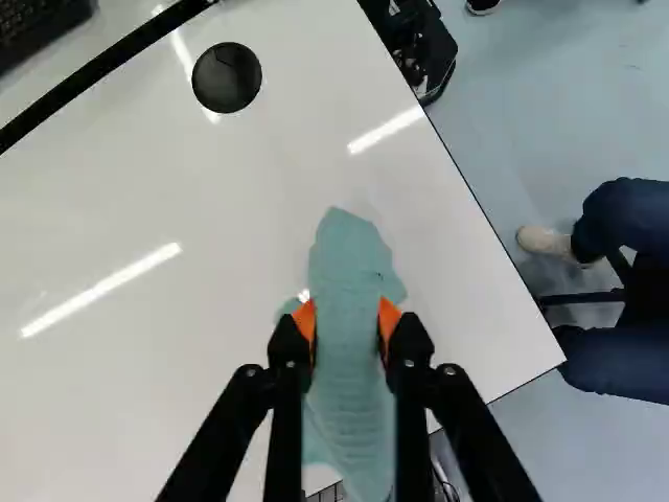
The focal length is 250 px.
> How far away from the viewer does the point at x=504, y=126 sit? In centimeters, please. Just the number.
104.2
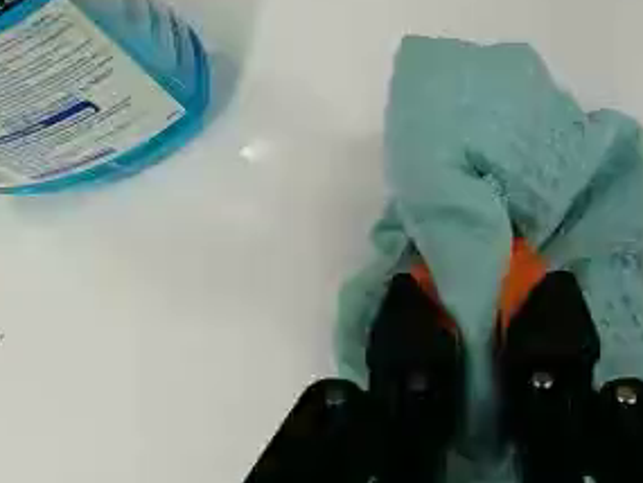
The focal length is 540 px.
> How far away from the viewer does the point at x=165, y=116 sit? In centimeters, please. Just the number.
23.9
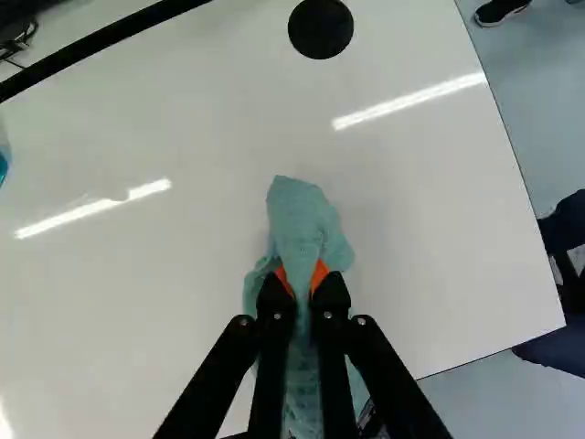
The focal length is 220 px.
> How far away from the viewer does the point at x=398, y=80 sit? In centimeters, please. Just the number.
29.6
